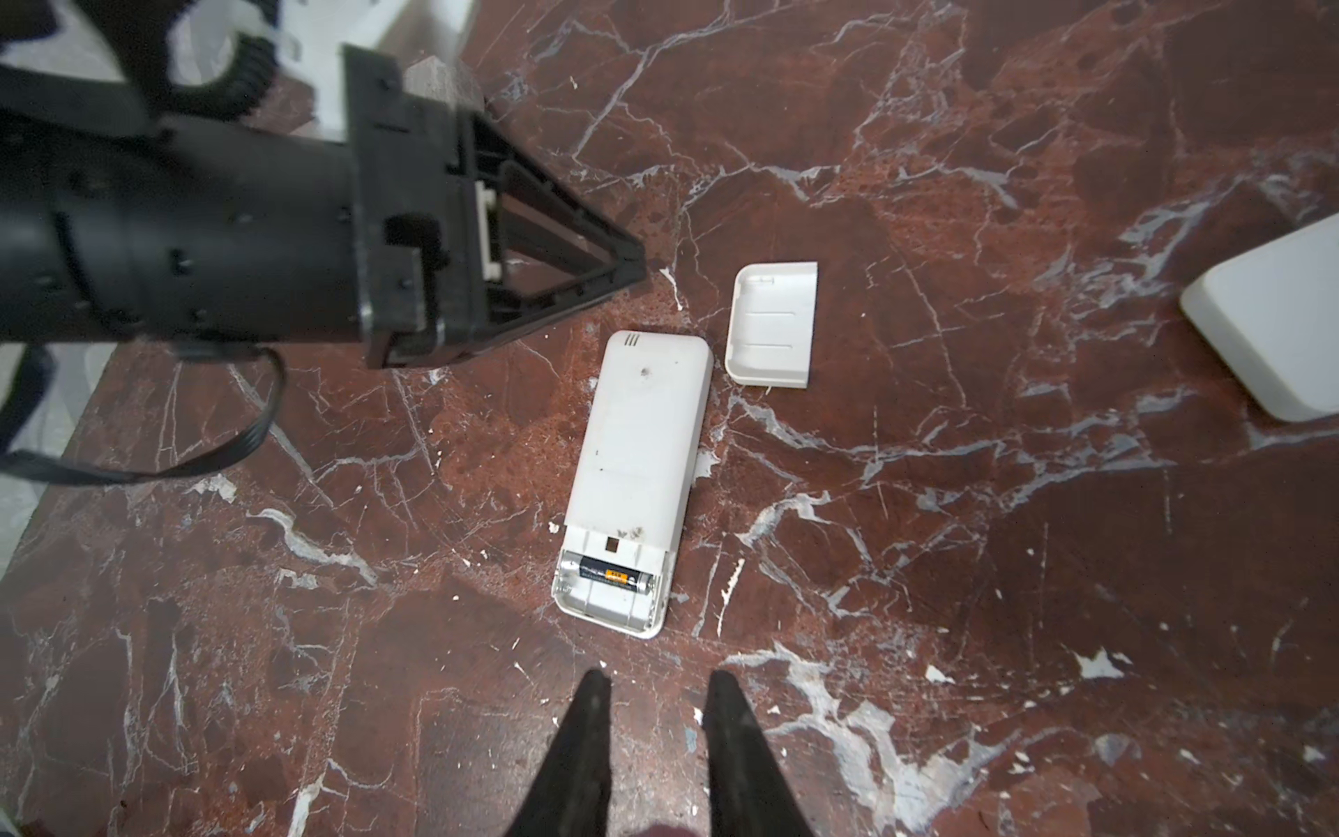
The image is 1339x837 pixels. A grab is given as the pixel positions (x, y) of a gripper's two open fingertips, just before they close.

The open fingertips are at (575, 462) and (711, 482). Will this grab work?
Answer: Yes

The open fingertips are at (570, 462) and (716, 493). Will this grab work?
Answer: Yes

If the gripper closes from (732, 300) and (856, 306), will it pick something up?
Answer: No

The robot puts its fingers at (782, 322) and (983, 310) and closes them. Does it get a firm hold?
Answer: No

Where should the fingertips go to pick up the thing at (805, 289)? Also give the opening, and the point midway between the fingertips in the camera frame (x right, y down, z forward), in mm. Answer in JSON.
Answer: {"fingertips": [[764, 416], [788, 249]], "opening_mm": 80, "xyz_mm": [59, -41, 224]}

